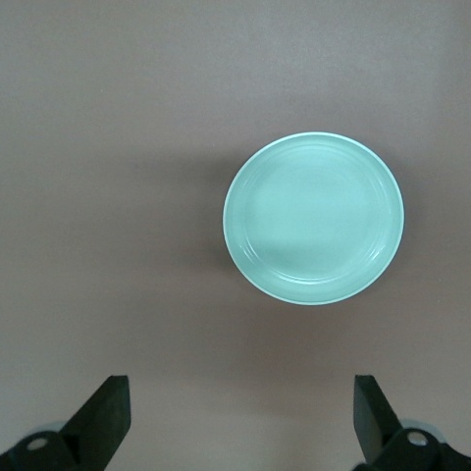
distance from camera to the green plate at x=313, y=218 = 437 mm.
the green plate at x=313, y=218 physical width = 196 mm.
